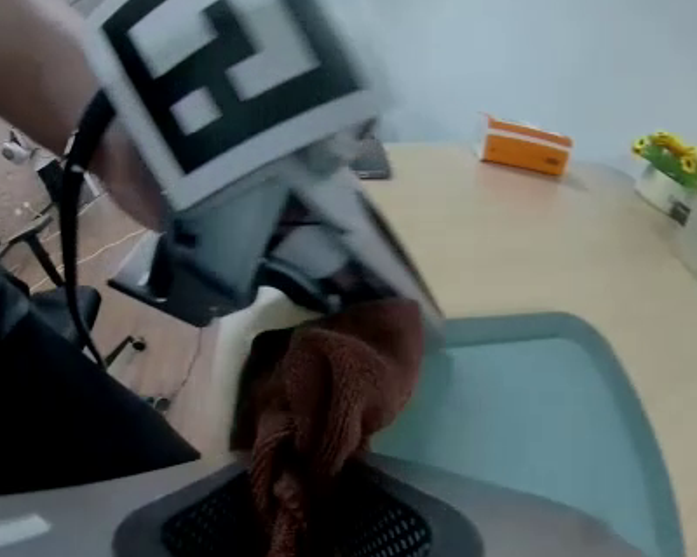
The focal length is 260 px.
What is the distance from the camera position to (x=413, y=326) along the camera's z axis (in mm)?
114

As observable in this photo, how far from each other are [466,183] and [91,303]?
1.00 meters

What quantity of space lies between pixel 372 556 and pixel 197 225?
125 mm

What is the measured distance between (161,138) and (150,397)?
1221 millimetres

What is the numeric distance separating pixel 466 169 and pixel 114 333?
1714 mm

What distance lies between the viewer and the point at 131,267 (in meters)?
0.11

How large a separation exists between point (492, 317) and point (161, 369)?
50.71 inches

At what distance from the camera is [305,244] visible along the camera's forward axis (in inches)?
3.83

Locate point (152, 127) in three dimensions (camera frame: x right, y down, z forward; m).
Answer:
(-0.049, -0.042, 0.054)

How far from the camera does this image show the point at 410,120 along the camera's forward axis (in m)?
2.06

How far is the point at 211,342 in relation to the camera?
106.6cm

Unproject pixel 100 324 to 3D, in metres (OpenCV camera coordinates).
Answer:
(-1.493, 0.228, 1.149)

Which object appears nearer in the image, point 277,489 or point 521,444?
point 277,489

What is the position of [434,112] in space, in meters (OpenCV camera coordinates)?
(0.603, -1.133, 1.679)

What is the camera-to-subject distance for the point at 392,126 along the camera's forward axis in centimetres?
242.7

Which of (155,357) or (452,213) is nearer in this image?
(452,213)

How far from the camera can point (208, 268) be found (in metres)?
0.08

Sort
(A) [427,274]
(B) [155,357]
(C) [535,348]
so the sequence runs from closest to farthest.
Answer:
(C) [535,348]
(A) [427,274]
(B) [155,357]

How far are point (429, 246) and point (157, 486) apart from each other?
25.4 cm

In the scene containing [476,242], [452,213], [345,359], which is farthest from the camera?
[452,213]

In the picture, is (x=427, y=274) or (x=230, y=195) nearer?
(x=230, y=195)

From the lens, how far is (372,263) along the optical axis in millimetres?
101

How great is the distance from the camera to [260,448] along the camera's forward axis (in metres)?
0.07
